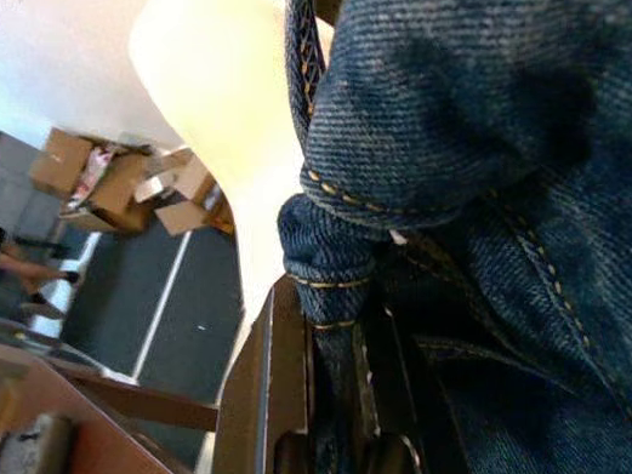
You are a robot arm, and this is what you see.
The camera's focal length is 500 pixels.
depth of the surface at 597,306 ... 8 cm.
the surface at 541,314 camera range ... 9 cm.
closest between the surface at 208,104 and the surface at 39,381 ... The surface at 39,381.
